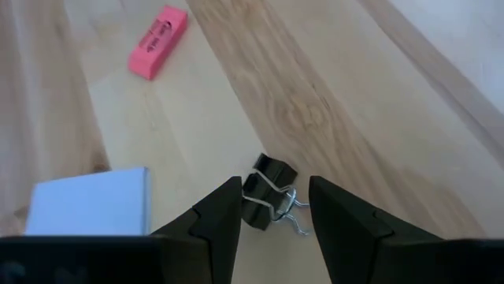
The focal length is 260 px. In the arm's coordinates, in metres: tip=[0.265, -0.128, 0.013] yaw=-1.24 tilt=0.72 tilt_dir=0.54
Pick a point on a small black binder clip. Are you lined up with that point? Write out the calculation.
Small black binder clip: pixel (266, 192)
Spot straight below the gripper: (279, 192)
Offset right in the picture ≈ -0.005 m
Offset up in the picture ≈ 0.000 m
Picture right, in the arm's axes = (cos(yaw), sin(yaw)) = (cos(-1.24), sin(-1.24)) = (0.325, -0.946)
Picture up, in the arm's axes = (-sin(yaw), cos(yaw)) = (0.946, 0.325)
Move = offset right × picture right + offset up × picture up = -0.005 × (0.325, -0.946) + 0.000 × (0.946, 0.325) = (-0.002, 0.005) m
New position = tip + move = (0.265, -0.128) + (-0.002, 0.005) = (0.263, -0.123) m
Length of the move = √((-0.002)² + 0.005²) = 0.005 m
Lined up (within 0.02 m)? 0.005 < 0.02, so yes
